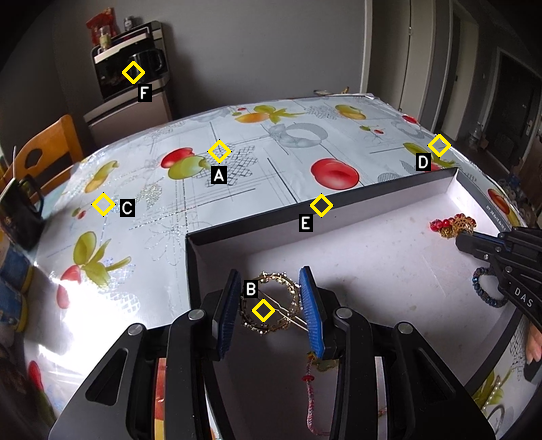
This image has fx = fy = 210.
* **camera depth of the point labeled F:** 64 cm
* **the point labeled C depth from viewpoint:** 22 cm
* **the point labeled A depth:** 27 cm
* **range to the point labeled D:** 29 cm
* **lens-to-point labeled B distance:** 13 cm
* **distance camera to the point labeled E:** 15 cm
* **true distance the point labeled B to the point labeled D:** 42 cm
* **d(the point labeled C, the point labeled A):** 18 cm
